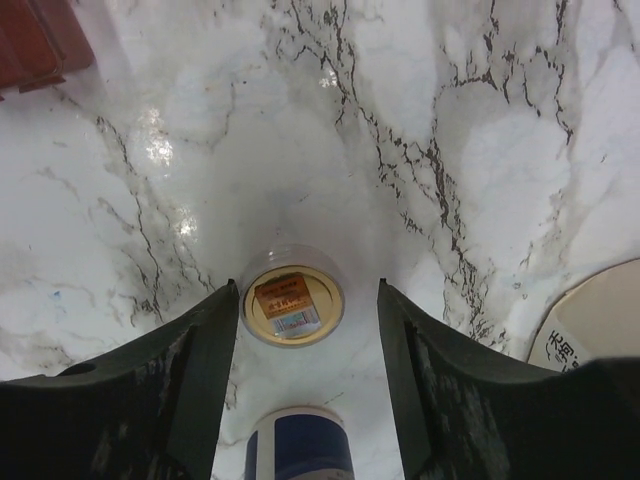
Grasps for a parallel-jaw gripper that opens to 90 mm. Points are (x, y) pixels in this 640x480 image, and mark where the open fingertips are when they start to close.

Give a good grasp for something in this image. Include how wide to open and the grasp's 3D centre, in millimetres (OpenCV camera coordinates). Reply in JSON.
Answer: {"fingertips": [[217, 299], [369, 287]], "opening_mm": 60, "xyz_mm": [-11, 20, 155]}

